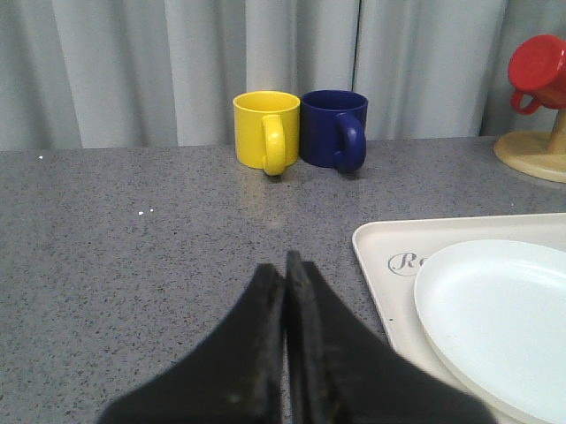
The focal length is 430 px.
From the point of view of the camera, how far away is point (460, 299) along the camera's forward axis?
36.1 cm

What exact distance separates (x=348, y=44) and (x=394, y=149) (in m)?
0.16

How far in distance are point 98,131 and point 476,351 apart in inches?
21.59

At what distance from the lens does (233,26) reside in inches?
23.37

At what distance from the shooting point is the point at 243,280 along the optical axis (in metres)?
0.39

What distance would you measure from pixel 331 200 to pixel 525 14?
0.39 meters

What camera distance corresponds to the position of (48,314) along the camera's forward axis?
349 mm

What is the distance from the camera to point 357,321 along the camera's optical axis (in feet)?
0.28

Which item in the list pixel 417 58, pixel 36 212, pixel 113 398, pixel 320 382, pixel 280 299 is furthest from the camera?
pixel 417 58

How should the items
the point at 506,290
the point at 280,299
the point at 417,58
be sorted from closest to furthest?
the point at 280,299
the point at 506,290
the point at 417,58

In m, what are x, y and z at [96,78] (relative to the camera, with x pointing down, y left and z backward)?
(-0.154, 0.252, -0.589)

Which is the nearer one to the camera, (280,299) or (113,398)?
(280,299)

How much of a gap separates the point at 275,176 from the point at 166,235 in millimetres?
172

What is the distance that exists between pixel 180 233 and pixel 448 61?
1.443 feet

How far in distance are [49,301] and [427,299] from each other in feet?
1.02

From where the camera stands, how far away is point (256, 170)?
57.6 centimetres

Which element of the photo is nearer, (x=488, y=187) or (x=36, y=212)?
(x=36, y=212)

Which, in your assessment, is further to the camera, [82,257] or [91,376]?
[82,257]

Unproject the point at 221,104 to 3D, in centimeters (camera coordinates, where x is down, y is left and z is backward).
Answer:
(-12.8, 9.1, -63.1)

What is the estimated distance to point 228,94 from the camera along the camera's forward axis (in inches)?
25.03

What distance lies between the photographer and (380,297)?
0.36m

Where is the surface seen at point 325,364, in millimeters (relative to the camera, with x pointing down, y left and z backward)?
(28, -7, -71)

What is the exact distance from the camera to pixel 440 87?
63.2 centimetres
